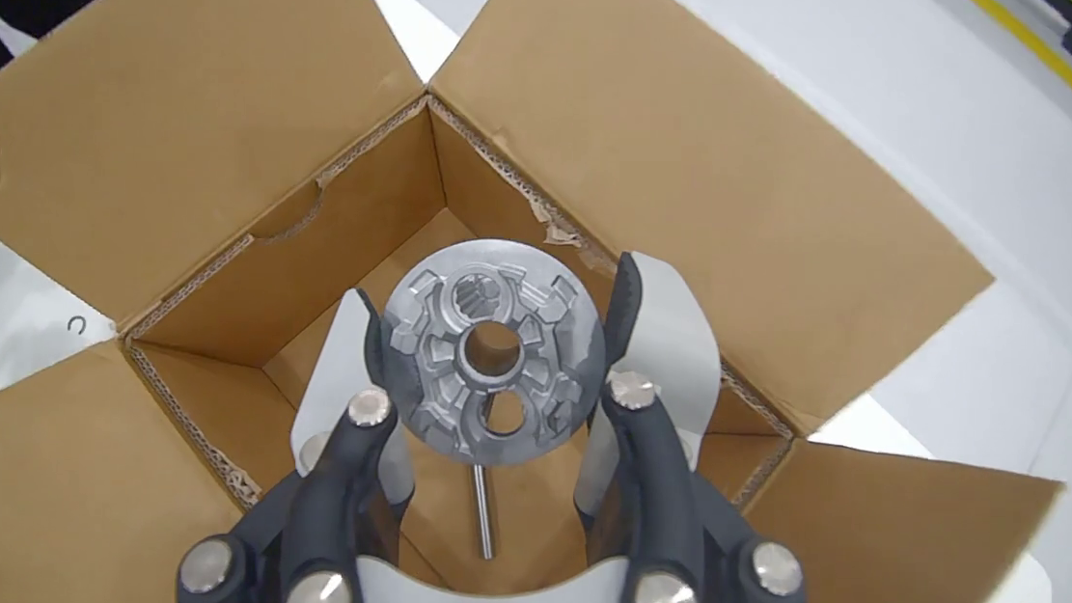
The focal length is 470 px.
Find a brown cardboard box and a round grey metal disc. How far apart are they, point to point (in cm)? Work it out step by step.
Brown cardboard box: pixel (224, 147), depth ≈ 23.8 cm
Round grey metal disc: pixel (464, 285), depth ≈ 11.3 cm
Difference in the image plane ≈ 15.4 cm
Depth difference = 23.8 − 11.3 = 12.5 cm
Total distance = √(difference in the image plane² + depth difference²) = √(15.4² + 12.5²) = 19.8 cm
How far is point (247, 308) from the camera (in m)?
0.312
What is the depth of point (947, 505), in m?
0.159
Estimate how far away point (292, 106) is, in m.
0.248
